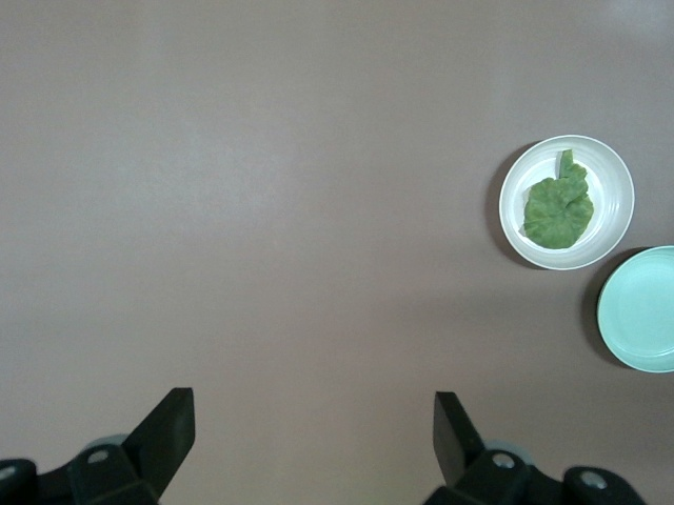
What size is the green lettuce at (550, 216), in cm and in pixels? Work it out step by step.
Actual size ~ 11.5 cm
Opposite edges: (531, 239), (585, 179)
Size in the image = sqrt((585 - 531)**2 + (239 - 179)**2) = 81 px
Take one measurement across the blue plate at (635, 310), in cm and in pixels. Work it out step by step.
Actual size ~ 17.8 cm
Opposite edges: (635, 255), (635, 367)
Size in the image = 367 - 255 = 112 px
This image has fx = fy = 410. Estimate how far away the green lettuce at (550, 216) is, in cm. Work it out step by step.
Depth = focal length * actual size / size in the image = 410 * 11.5 / 81 = 58.2 cm
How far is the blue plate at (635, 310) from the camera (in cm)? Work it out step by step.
Depth = focal length * actual size / size in the image = 410 * 17.8 / 112 = 65.2 cm
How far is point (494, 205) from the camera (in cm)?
62.5
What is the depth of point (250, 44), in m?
0.60
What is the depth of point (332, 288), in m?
0.64
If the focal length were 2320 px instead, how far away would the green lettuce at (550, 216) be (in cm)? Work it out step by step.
Depth = focal length * actual size / size in the image = 2320 * 11.5 / 81 = 329.4 cm
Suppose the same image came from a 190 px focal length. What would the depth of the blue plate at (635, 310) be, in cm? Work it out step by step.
Depth = focal length * actual size / size in the image = 190 * 17.8 / 112 = 30.2 cm
